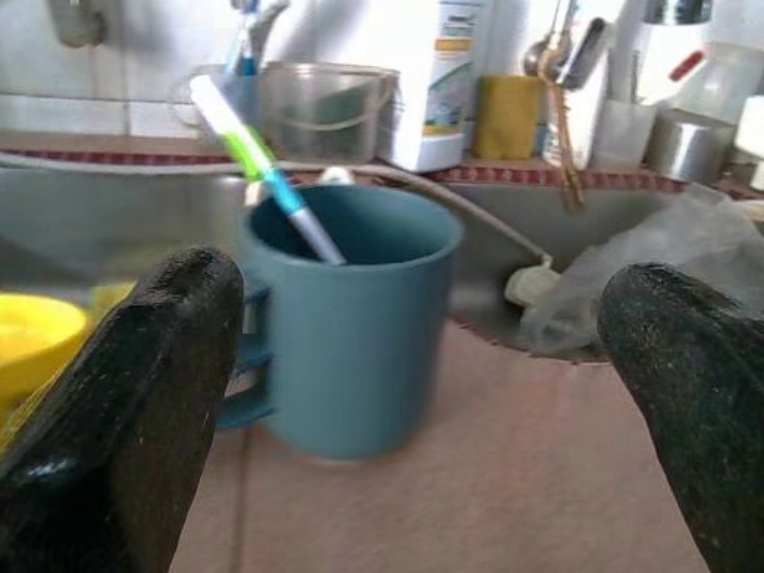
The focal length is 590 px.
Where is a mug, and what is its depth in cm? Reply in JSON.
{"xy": [341, 315], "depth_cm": 20.0}
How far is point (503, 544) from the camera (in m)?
0.212
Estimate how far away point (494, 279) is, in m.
0.670
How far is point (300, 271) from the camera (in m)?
0.194
